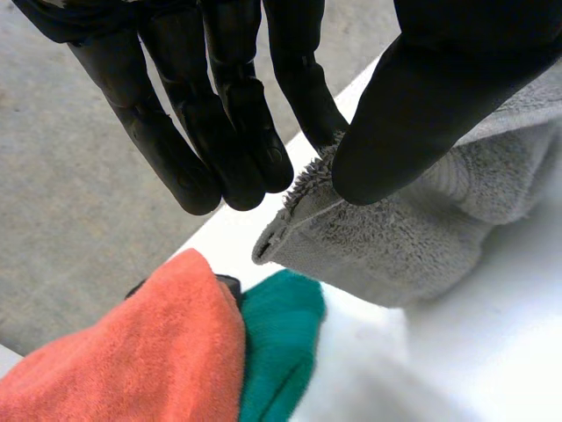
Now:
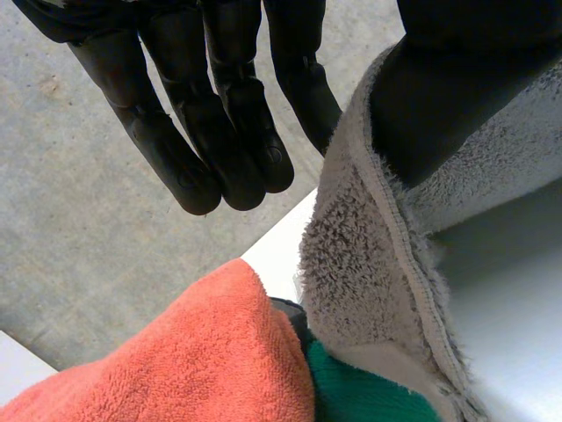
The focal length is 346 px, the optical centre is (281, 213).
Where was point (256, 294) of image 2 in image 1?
[206, 271]
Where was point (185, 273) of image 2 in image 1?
[136, 260]
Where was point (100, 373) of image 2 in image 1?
[105, 327]
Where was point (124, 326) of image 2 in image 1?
[80, 310]
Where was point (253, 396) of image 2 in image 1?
[207, 330]
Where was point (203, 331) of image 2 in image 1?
[172, 296]
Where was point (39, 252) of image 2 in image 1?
out of view
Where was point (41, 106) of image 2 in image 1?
out of view
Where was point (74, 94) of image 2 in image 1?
[20, 102]
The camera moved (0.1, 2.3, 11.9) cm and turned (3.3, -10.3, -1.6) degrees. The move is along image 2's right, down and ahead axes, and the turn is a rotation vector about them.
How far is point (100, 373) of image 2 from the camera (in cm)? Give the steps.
Match in image 1: (105, 327)
Lens distortion: small
Without the rotation = (105, 327) rotated by (-3.3, 10.3, 1.6) degrees = (172, 337)
Disparity in x = 172 - 100 = 72 px
Pixels from centre = 172 - 281 = -109 px
Depth = (focal length · move right - pixels from centre · move ahead) / disparity = (346 · 0.1 - (-109) · 11.9) / 72 = (34.6 - (-1297.1)) / 72 = 1331.7 / 72 = 18.5 cm
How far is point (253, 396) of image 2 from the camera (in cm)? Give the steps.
Match in image 1: (207, 330)
Lens distortion: small
Without the rotation = (207, 330) rotated by (-3.3, 10.3, 1.6) degrees = (266, 348)
Disparity in y = 348 - 396 = -48 px
Pixels from centre = 348 - 213 = 135 px
Depth = (focal length · move down - pixels from centre · move ahead) / disparity = (346 · 2.3 - 135 · 11.9) / (-48) = (795.8 - 1606.5) / (-48) = -810.7 / (-48) = 16.9 cm
